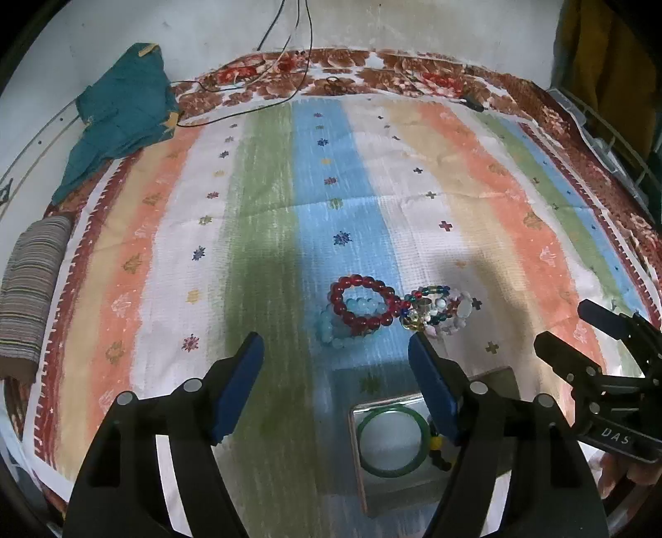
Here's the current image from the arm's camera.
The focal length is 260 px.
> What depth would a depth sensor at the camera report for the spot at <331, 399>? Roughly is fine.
22 cm
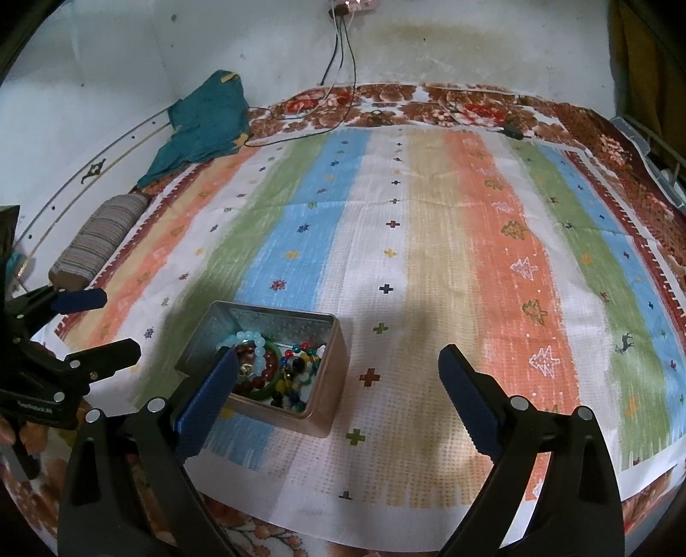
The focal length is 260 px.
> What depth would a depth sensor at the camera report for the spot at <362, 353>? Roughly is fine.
26 cm
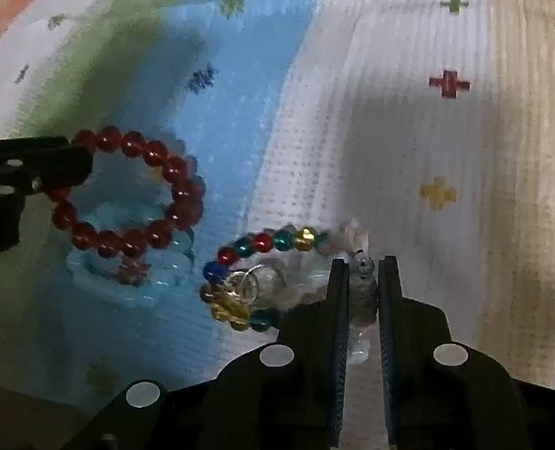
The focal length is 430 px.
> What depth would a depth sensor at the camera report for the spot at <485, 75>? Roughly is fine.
18 cm
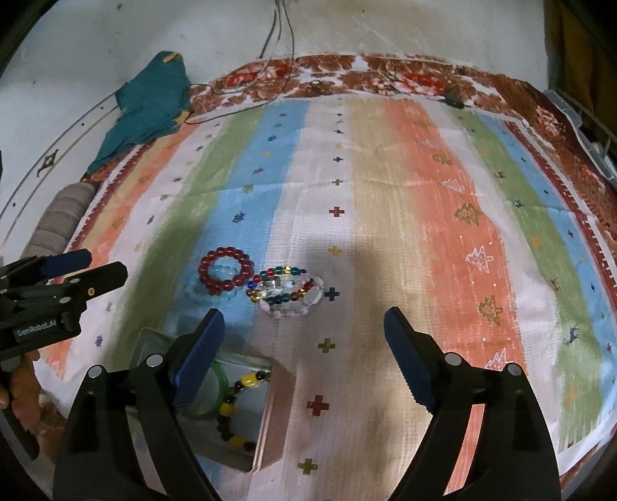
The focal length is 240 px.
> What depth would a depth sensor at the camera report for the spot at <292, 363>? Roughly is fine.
21 cm
